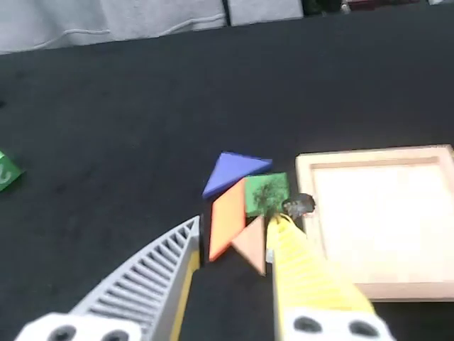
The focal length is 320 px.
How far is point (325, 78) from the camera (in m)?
0.341
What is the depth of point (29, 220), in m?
0.295
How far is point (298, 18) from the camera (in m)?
0.409
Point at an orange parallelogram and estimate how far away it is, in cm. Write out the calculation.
Position in the image: (227, 224)
Endpoints: (211, 218), (246, 220)
Apparent span = √((246 - 211)² + (220 - 218)²) = 35 px
Actual span ≈ 2.8 cm
Distance from the camera = focal length · actual span / apparent span = 320 · 2.8 / 35 = 25.6 cm
